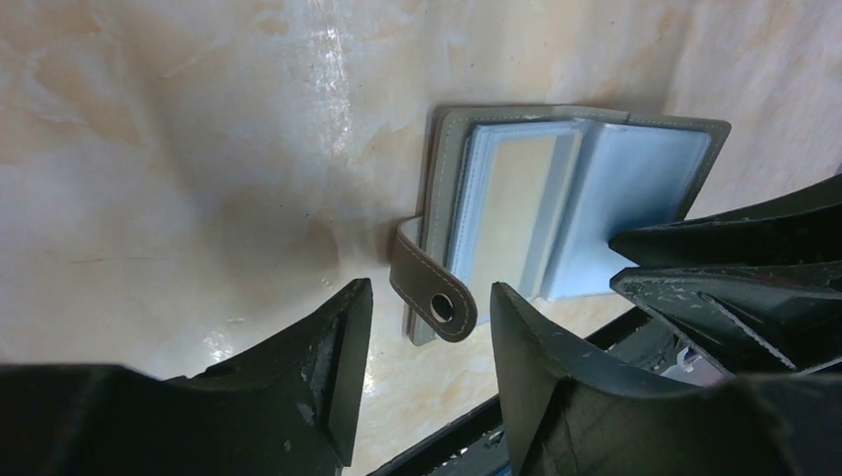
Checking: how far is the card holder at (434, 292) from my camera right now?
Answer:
14 cm.
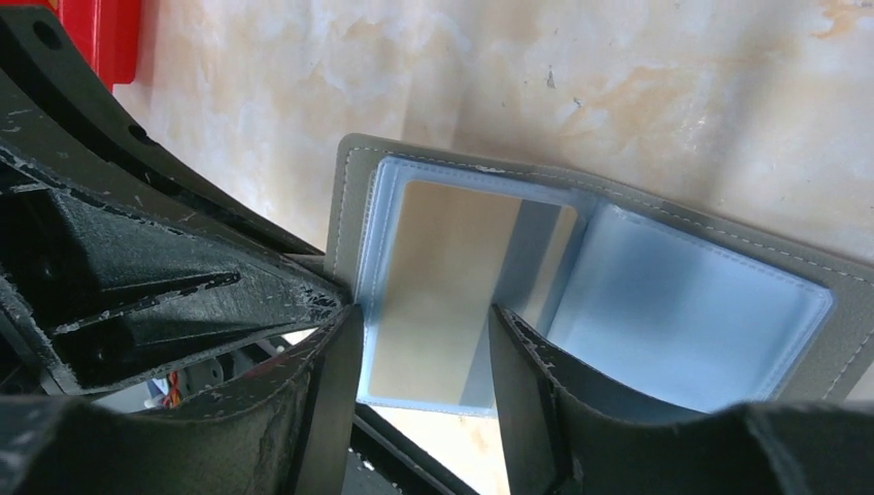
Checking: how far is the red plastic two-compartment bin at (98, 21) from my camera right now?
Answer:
26 cm.
